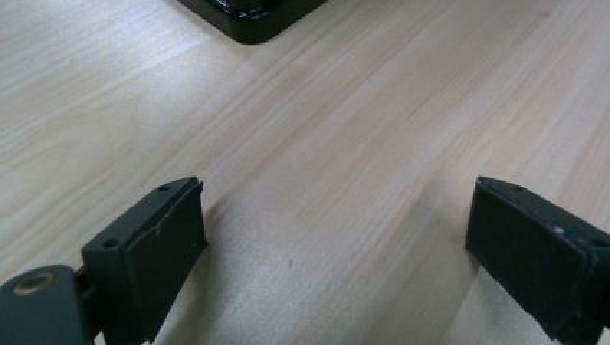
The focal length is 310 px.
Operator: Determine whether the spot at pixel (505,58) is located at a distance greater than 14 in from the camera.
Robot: no
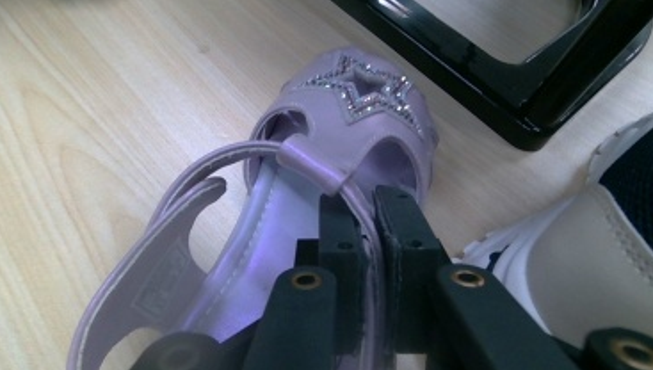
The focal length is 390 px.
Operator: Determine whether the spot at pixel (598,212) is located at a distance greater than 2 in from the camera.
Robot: yes
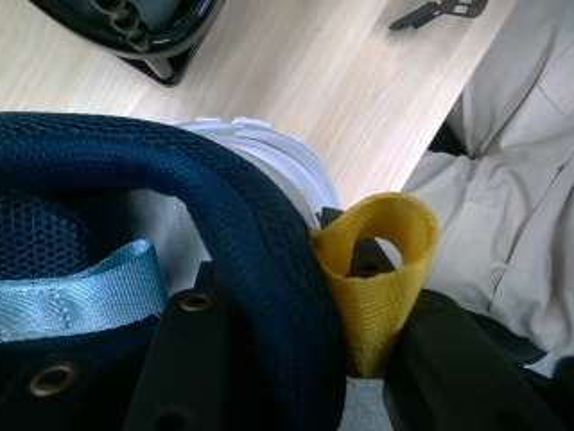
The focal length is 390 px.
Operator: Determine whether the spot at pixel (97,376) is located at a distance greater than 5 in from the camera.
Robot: no
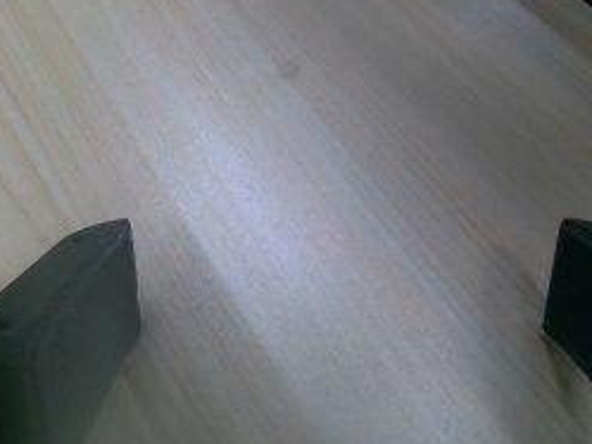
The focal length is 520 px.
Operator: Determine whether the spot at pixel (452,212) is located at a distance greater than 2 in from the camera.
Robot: yes
